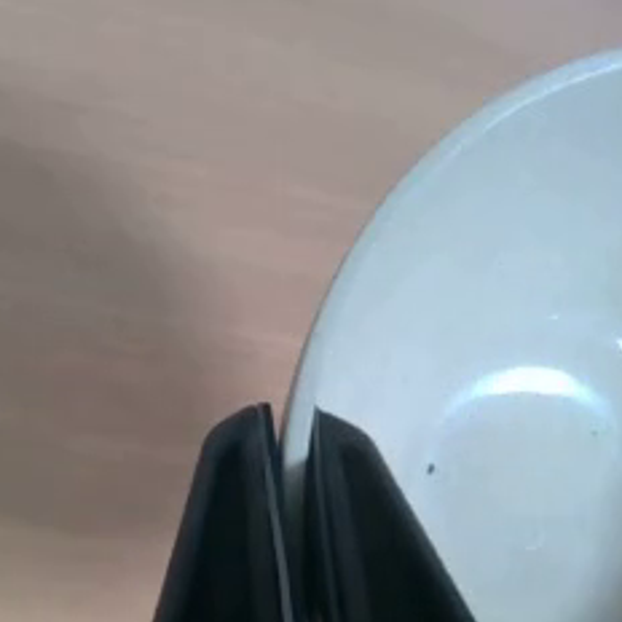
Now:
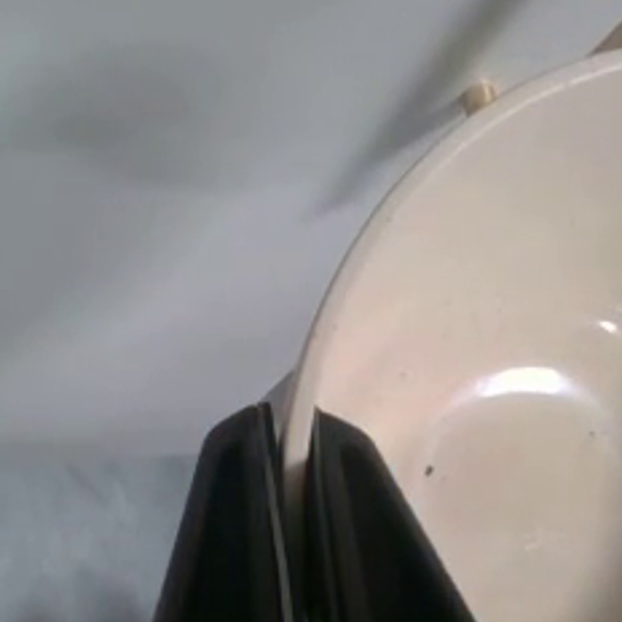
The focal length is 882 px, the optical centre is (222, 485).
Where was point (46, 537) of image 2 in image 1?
out of view
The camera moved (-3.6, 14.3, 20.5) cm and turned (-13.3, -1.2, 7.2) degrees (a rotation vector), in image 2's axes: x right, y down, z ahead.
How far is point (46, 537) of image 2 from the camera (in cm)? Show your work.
Same point in image 1: out of view, so can't triangulate
Depth ≈ 75.2 cm
